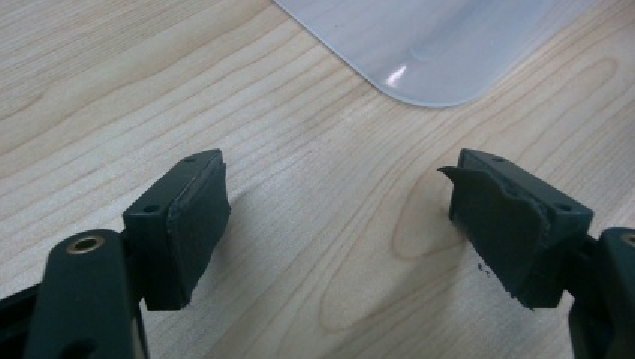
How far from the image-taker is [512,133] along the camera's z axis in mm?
121

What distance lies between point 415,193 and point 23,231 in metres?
0.129

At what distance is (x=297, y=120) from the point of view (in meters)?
0.122

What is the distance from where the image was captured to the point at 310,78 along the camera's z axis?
5.14 inches

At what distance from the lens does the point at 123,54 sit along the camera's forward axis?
13.5 centimetres

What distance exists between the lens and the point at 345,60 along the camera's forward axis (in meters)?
0.134

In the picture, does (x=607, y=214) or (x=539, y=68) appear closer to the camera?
(x=607, y=214)

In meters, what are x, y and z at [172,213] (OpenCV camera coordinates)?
(-0.029, 0.007, 0.066)

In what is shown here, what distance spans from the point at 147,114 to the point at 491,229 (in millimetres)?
121

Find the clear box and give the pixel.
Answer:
[436,45]

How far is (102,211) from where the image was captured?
4.20 inches

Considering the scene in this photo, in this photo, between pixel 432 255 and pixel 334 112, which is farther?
pixel 334 112

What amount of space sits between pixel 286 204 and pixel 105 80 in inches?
3.60

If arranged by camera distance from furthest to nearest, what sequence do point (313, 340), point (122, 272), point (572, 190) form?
point (572, 190) → point (313, 340) → point (122, 272)

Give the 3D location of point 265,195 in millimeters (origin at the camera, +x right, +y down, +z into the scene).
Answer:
(-17, 5, 110)

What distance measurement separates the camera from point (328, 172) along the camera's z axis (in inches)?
4.46

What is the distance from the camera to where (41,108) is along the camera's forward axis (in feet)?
0.405
